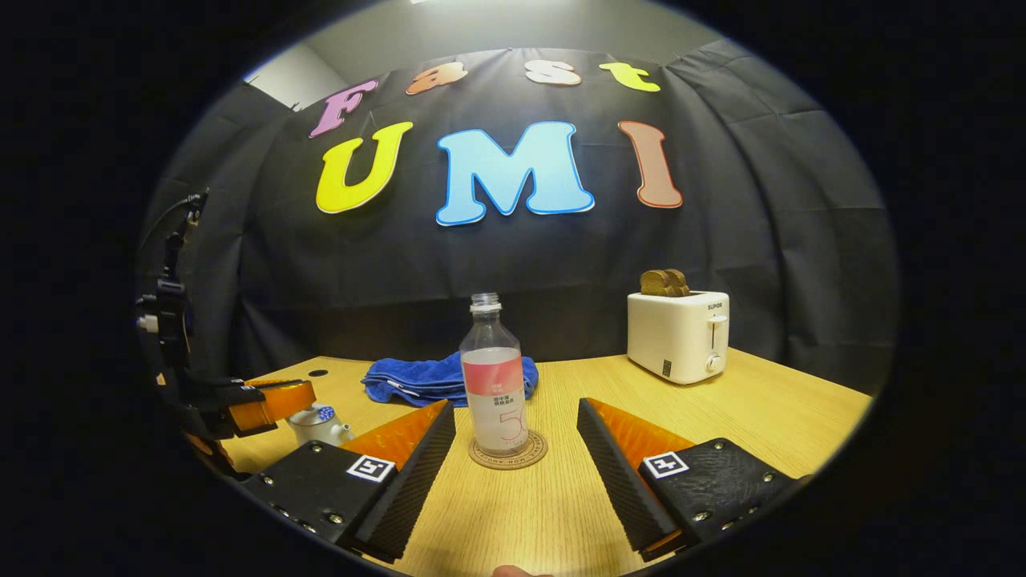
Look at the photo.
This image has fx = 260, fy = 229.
[request] How much is the width of the bottle at (x=490, y=349) (mm)? A rough figure will do. Number only.
[reply] 54
[request] How far off is the towel at (x=426, y=381) from whoever took this picture (mm)? A rough figure will do. Number only.
[reply] 398
[request] Tell me how far into the scene the bottle at (x=490, y=349) sits, measured from the camera. Give it in mm. A rough figure will do. Number only.
[reply] 224
